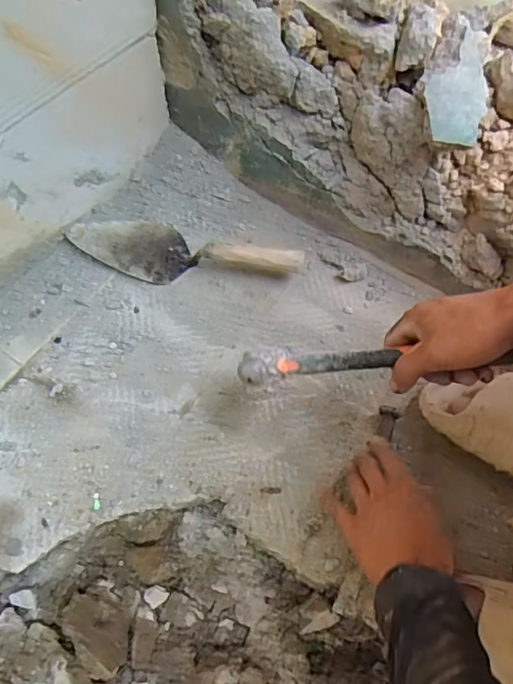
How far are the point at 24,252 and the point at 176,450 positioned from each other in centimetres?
32.1

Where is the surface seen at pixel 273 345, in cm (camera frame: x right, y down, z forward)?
(2.2, 0.5, 67.2)

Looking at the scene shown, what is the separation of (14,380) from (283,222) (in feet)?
1.41

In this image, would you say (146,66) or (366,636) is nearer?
(366,636)

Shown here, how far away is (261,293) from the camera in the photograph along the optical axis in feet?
2.33

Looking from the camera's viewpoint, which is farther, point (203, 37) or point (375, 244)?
point (375, 244)

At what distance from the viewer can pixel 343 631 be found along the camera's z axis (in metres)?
0.56

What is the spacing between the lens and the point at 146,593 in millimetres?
559

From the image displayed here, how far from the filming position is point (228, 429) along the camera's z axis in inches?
24.33

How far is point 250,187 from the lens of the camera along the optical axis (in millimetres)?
767

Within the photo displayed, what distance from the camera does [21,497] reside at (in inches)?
22.62

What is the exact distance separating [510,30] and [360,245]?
0.63 metres

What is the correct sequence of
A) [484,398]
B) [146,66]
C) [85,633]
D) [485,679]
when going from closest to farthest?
[485,679], [85,633], [484,398], [146,66]

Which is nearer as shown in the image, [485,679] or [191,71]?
[485,679]

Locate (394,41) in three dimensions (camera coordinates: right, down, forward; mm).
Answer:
(159, -347, 595)

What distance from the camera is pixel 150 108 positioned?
703 mm

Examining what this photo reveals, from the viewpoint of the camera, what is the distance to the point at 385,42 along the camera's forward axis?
0.59 m

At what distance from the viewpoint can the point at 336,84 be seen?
635 mm

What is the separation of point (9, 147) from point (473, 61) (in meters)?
0.52

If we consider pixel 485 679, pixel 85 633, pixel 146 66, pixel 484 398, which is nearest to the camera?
pixel 485 679

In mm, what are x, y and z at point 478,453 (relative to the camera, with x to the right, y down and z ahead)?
(245, 123, 570)

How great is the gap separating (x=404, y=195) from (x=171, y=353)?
358 millimetres

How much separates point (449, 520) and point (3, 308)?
0.61m
